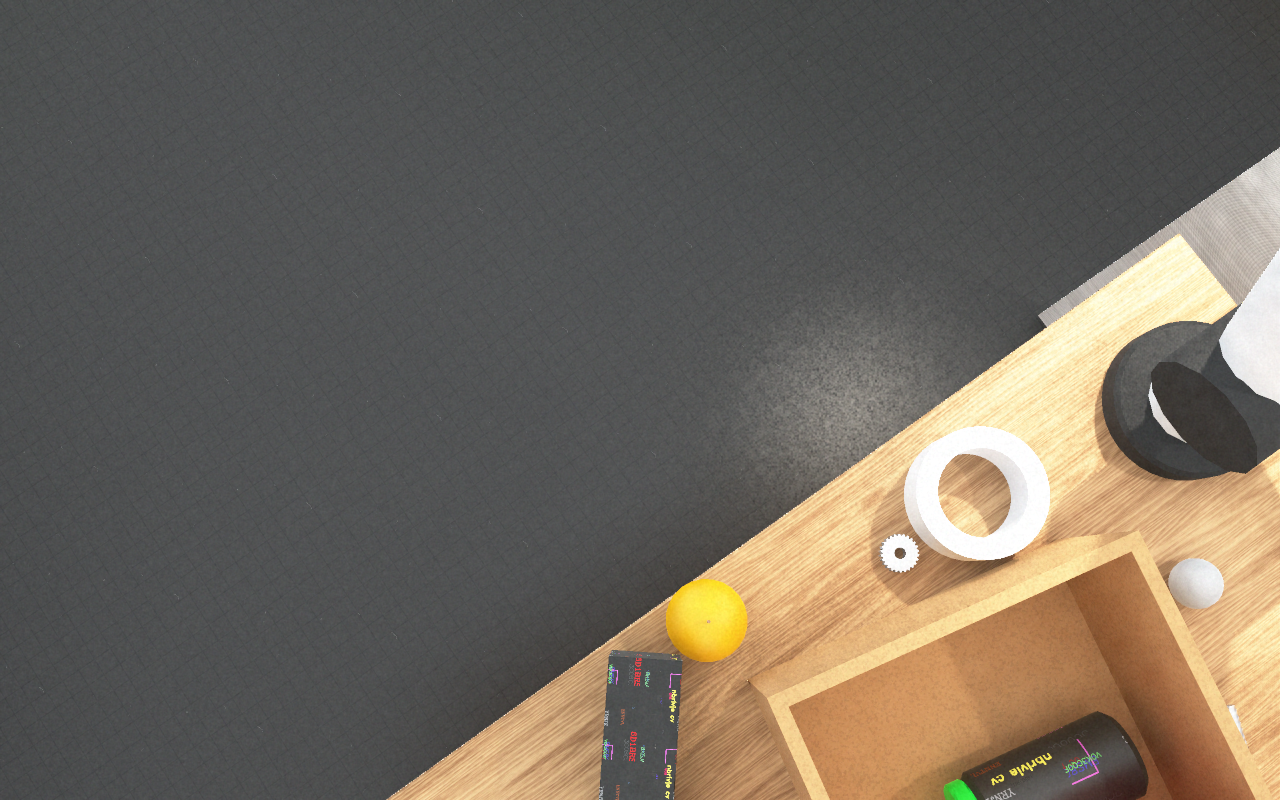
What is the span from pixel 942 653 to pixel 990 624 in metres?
0.049

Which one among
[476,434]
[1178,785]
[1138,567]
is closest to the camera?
[1138,567]

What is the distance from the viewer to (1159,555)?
40.61 inches

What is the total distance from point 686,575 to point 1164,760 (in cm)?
82.3

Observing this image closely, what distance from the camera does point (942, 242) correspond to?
5.866ft

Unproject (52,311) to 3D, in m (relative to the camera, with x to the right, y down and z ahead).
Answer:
(-0.887, -0.134, 1.780)

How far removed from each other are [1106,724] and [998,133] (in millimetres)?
1108

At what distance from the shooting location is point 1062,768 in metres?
0.935

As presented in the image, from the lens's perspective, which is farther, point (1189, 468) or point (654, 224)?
point (654, 224)

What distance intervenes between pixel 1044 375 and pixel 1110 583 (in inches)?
8.27

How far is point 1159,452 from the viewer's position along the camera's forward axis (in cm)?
101.0

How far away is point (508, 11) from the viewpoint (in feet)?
6.071

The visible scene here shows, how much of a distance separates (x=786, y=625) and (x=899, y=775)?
15.6cm

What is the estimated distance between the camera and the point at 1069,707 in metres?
1.009

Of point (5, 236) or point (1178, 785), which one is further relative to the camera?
point (5, 236)

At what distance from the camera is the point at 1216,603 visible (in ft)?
3.362

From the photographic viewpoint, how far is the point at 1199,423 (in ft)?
3.004

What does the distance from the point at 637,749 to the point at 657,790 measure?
34mm

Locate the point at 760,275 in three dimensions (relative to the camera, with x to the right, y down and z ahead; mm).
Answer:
(182, -188, 1782)

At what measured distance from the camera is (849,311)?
177.2 cm

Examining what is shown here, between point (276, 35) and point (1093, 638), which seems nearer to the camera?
point (1093, 638)

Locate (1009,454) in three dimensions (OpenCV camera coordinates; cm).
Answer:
(31.3, 4.6, 99.8)

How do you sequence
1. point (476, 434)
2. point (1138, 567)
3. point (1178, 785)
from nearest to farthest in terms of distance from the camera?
1. point (1138, 567)
2. point (1178, 785)
3. point (476, 434)
